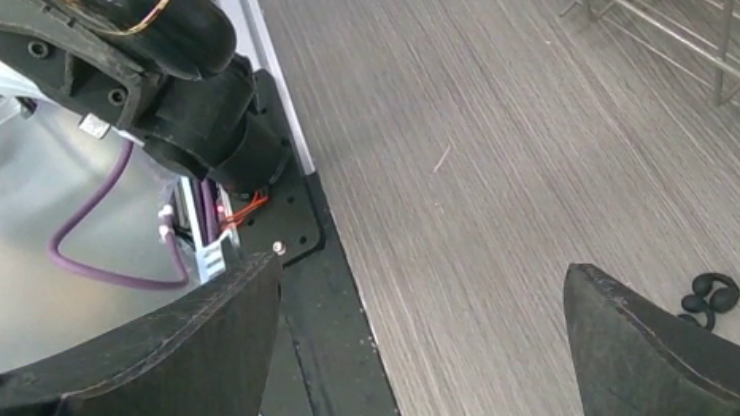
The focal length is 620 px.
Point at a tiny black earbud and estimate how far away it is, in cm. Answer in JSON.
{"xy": [723, 299], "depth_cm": 36.5}
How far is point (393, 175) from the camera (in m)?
0.494
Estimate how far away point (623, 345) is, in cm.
10.5
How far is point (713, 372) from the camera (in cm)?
8.0
